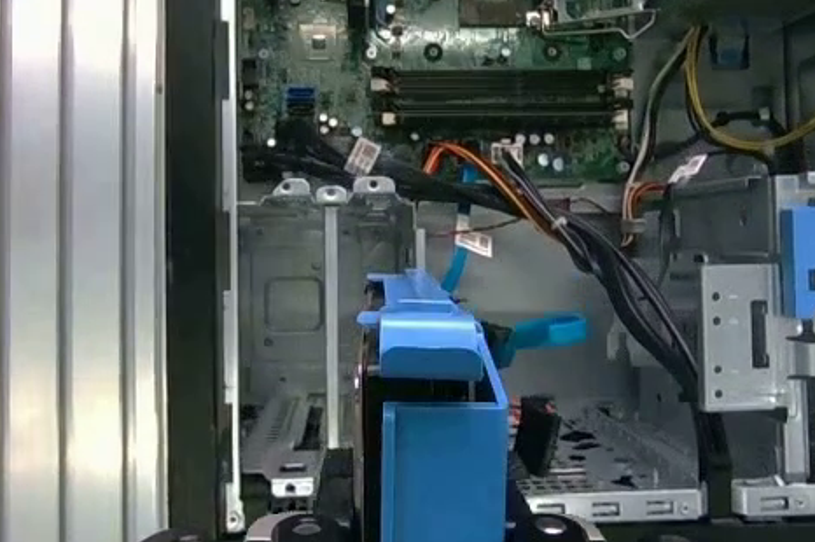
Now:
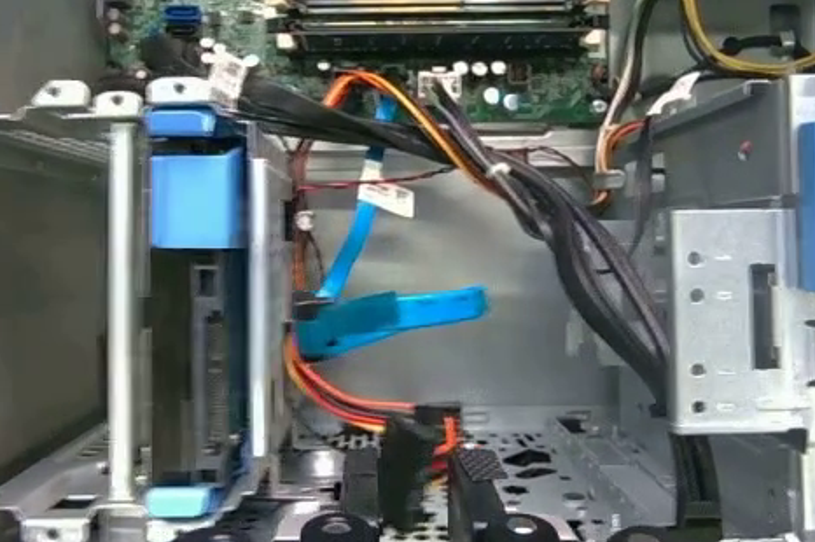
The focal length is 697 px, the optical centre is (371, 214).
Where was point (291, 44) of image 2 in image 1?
[392, 121]
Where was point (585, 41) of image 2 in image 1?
[615, 119]
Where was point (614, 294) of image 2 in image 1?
[650, 315]
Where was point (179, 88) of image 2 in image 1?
[373, 183]
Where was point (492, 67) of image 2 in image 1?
[544, 138]
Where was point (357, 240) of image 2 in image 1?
[454, 275]
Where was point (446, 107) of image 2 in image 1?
[516, 173]
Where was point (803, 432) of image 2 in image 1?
[784, 409]
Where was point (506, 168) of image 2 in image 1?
[564, 221]
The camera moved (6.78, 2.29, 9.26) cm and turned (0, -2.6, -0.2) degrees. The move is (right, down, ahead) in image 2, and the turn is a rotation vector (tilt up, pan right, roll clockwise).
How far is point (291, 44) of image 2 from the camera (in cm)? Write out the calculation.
In image 1: (392, 121)
Lens distortion: small
Corrected for the turn = (392, 121) rotated by (0, 2.6, 0.2) degrees = (424, 121)
Shift in x = 424 - 291 = 133 px
Pixels from centre = 424 - 371 = 53 px
Depth = (focal length · move right - pixels from centre · move ahead) / shift = (697 · 6.78 - 53 · 9.26) / 133 = (4725.66 - 490.78) / 133 = 4234.88 / 133 = 31.8 cm
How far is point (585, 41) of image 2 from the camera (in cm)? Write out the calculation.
In image 1: (615, 119)
Lens distortion: small
Corrected for the turn = (615, 119) rotated by (0, 2.6, 0.2) degrees = (651, 118)
Shift in y = 118 - 41 = 77 px
Pixels from centre = 118 - 214 = -96 px
Depth = (focal length · move down - pixels from centre · move ahead) / shift = (697 · 2.29 - (-96) · 9.26) / 77 = (1596.13 - (-888.96)) / 77 = 2485.09 / 77 = 32.3 cm
